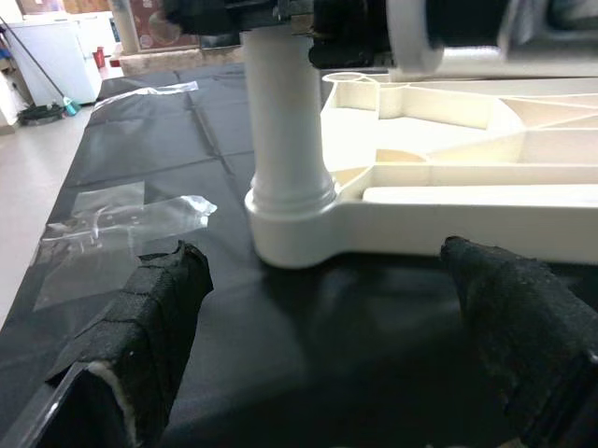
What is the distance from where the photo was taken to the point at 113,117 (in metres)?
0.530

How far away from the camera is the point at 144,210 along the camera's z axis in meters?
0.295

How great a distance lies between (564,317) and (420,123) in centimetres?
35.9

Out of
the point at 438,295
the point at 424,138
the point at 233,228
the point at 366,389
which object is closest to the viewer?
the point at 366,389

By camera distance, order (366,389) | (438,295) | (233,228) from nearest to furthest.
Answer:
(366,389), (438,295), (233,228)

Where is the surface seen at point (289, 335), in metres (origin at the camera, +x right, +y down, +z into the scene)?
(-0.005, 0.051, 0.183)

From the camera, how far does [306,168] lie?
19.9 cm

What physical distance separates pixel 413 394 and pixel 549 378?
107 millimetres

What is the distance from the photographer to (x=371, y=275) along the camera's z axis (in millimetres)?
215

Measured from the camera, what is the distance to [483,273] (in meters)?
0.084

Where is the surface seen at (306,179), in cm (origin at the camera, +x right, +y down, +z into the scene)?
(0.4, -2.6, 20.1)

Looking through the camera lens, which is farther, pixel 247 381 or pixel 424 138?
pixel 424 138

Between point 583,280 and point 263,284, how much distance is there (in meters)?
0.172

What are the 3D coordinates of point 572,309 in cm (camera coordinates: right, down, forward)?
(4.7, 1.4, 6.5)

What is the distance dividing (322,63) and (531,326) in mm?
114

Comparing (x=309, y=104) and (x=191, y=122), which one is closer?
(x=309, y=104)

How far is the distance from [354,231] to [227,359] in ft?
0.330

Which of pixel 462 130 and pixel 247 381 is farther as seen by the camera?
pixel 462 130

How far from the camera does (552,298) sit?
0.068 meters

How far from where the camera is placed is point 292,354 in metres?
0.174

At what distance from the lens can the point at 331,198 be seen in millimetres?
214

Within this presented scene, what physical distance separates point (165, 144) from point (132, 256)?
8.41 inches

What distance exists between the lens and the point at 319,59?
0.141 metres
